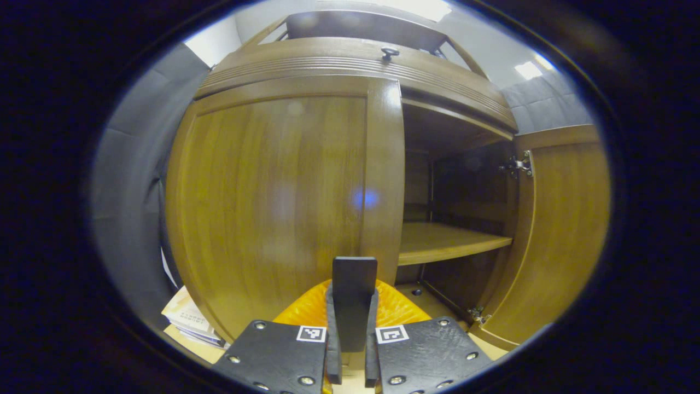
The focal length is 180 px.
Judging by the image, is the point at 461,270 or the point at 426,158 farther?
the point at 426,158

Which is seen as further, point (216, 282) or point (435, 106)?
point (435, 106)

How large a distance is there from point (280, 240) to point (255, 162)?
9.2 centimetres

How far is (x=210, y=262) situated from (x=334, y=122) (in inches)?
9.27

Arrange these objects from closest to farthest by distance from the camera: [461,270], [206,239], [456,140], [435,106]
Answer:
[206,239] < [435,106] < [456,140] < [461,270]

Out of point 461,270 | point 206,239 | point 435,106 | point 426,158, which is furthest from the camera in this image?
point 426,158

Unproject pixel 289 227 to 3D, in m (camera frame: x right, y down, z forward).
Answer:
(-0.057, 0.030, 0.155)

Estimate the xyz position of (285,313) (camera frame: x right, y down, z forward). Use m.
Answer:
(-0.041, 0.082, 0.083)

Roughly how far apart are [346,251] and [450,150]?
1.453 feet

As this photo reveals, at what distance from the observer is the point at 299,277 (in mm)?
158

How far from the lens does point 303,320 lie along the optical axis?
0.076m

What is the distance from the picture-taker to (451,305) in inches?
14.40

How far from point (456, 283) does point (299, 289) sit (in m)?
0.463

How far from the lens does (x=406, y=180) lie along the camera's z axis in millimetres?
572

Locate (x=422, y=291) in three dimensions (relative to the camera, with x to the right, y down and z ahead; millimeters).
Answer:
(272, 386, 526)

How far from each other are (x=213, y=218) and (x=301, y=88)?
19.2cm

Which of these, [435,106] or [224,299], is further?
[435,106]

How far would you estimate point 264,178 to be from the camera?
15.4 centimetres

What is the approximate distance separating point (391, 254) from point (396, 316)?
0.281 feet

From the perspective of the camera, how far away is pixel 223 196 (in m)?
0.154

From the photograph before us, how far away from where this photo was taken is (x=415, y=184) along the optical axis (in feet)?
1.893

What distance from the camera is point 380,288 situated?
0.406 ft

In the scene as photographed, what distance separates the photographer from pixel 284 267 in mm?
156
